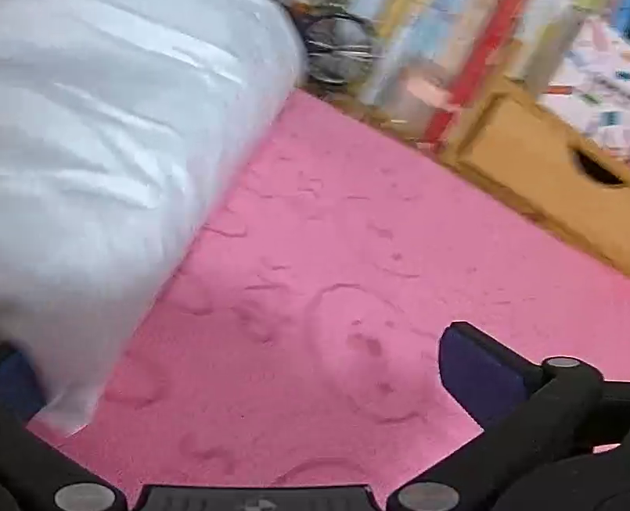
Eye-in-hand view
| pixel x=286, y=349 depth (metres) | 0.21 |
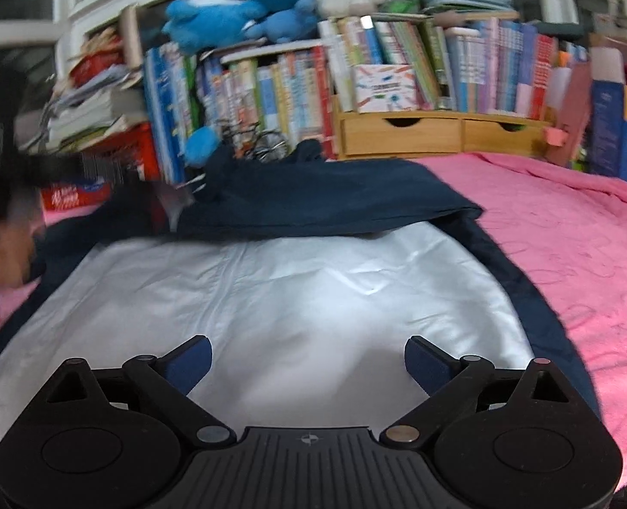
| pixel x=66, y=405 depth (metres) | 0.05 |
